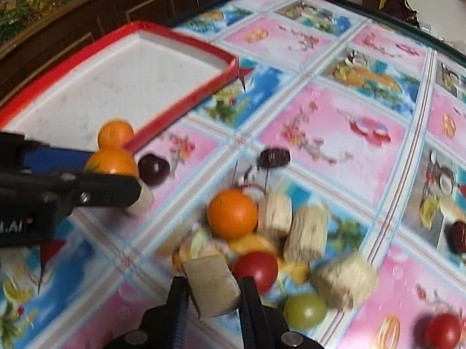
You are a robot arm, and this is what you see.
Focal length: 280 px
Given the location of the orange located at (230, 212), the move that brings the wrinkled dark date located at (271, 158) there in camera terms is 0.036m to the left, 0.044m down and 0.038m back.
Vertical direction in the photo, the orange located at (230, 212) to the red tomato located at (258, 265): down.
